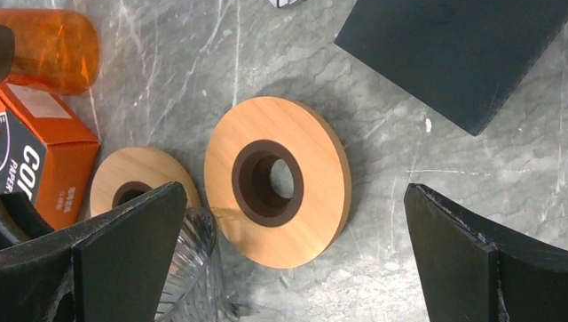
The camera sees the spot at (207, 19) at a depth of 320 mm.
The distance between the lens and the spot at (473, 240) is 86 mm.
The scene depth at the spot at (161, 101) is 362 mm.
Comparing how far the spot at (247, 146) and the spot at (558, 142) are from the camera, the farther is the spot at (247, 146).
The spot at (121, 249) has a depth from the camera of 104 mm.
In camera coordinates, the spot at (377, 201) has a depth of 255 mm.
The distance separating the spot at (121, 249) and the spot at (473, 240) is roughly 87 mm.
